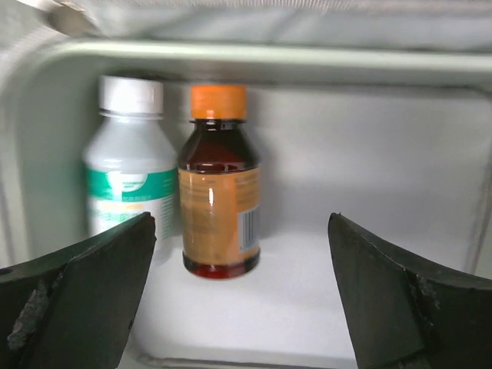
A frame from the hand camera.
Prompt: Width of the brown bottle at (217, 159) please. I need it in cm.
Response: Around 4.0 centimetres, I'd say.

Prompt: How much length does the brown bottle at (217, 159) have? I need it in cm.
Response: It measures roughly 9.8 centimetres.

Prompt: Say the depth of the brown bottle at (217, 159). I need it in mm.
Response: 145 millimetres from the camera.

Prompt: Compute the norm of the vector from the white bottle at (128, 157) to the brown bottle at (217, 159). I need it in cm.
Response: Straight line: 4.4 centimetres.

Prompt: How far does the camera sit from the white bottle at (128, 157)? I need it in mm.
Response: The white bottle at (128, 157) sits about 146 millimetres away.

